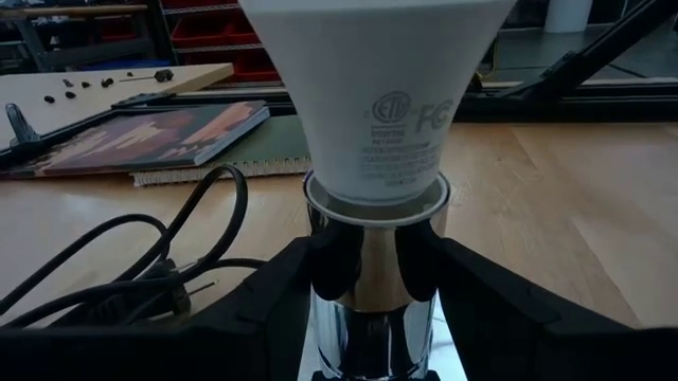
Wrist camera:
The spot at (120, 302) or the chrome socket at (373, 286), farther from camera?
the spot at (120, 302)

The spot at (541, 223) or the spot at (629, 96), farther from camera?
the spot at (629, 96)

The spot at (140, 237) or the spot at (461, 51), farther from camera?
the spot at (140, 237)

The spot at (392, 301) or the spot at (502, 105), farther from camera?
the spot at (502, 105)

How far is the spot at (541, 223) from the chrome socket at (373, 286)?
about 16.3cm

